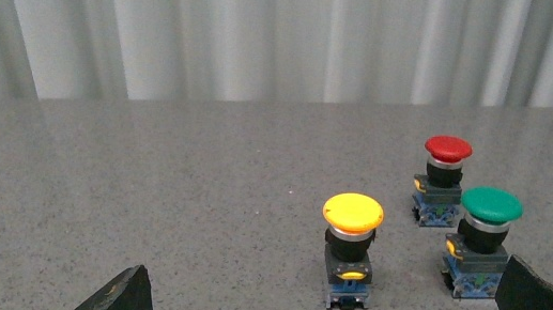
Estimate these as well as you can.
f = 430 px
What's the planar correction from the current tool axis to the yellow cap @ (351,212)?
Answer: 0.038 meters right, 0.083 meters down.
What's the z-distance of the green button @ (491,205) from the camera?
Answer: 0.280 meters.
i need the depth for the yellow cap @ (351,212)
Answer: 0.276 meters.
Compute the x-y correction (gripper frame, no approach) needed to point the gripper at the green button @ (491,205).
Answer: 0.131 meters right, 0.082 meters down.
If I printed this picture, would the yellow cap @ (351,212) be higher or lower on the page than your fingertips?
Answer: Higher.
